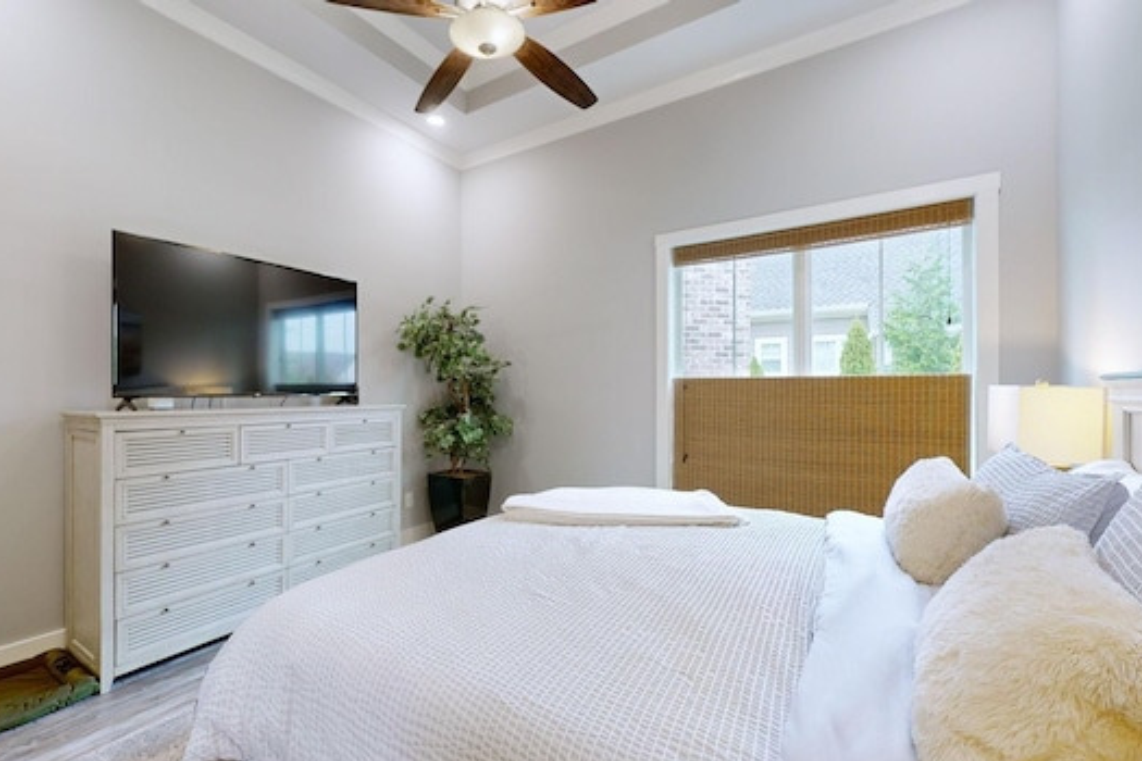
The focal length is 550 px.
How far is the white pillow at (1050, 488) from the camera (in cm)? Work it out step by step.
Edges: (975, 476), (1111, 519)
Physical size ≈ 33.8 cm
Apparent size = √((1111 - 975)² + (519 - 476)²) = 143 px
Distance from the camera = focal length × physical size / apparent size = 550 × 33.8 / 143 = 130.0 cm
